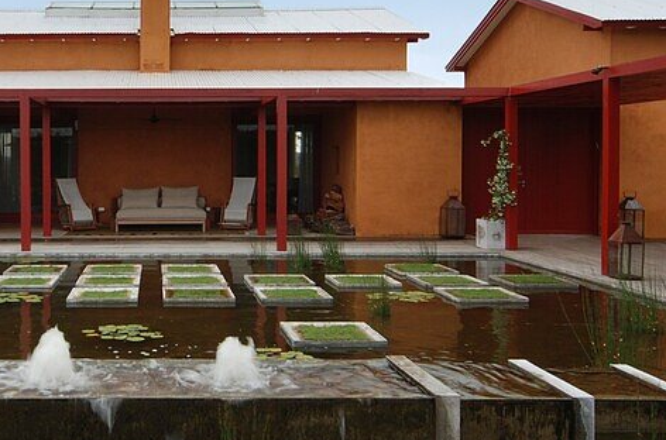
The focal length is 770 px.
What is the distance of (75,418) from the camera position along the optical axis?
346 centimetres

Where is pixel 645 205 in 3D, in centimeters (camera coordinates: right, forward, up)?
(447, 1283, 30)

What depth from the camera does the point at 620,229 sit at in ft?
29.8

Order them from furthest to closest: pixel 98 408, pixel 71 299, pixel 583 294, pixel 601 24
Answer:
pixel 601 24
pixel 583 294
pixel 71 299
pixel 98 408

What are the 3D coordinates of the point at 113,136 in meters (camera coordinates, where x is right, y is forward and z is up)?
(-3.91, 13.15, 1.48)

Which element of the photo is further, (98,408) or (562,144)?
(562,144)

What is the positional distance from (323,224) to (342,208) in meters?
0.53

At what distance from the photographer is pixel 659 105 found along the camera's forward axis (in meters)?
12.6

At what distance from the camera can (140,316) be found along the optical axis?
6524 mm

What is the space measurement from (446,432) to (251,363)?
1.01m

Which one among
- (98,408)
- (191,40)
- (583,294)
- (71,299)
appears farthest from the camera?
(191,40)

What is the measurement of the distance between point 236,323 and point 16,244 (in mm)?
5772

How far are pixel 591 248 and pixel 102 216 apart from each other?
7677 millimetres

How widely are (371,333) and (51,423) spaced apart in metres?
3.08

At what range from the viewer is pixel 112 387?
3752 millimetres

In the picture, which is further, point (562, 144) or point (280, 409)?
point (562, 144)

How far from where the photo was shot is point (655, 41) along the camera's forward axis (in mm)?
12331

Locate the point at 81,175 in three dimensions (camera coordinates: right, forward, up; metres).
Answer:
(-4.50, 13.13, 0.76)

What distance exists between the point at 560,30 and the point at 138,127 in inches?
278

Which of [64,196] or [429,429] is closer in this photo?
[429,429]

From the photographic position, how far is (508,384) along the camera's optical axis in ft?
15.0

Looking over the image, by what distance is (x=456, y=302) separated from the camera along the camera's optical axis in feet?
25.5

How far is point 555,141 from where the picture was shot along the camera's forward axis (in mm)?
13561
